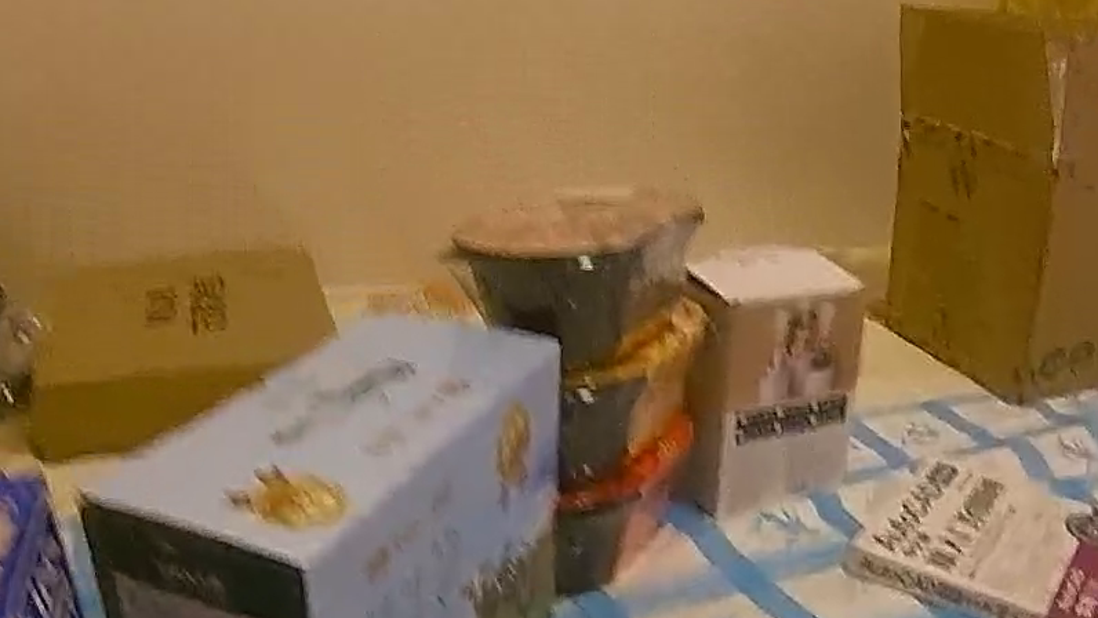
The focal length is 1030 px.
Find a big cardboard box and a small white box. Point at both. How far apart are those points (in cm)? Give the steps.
Big cardboard box: at (1077, 184), depth: about 92.9 cm
Small white box: at (780, 364), depth: about 76.8 cm
Difference in the image plane: about 40.1 cm
Depth difference = 92.9 - 76.8 = 16.1 cm
Total distance = sqrt(difference in the image plane^2 + depth difference^2) = sqrt(40.1^2 + 16.1^2) = 43.2 cm
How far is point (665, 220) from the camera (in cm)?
65.1
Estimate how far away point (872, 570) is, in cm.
71.8
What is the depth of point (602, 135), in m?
1.273
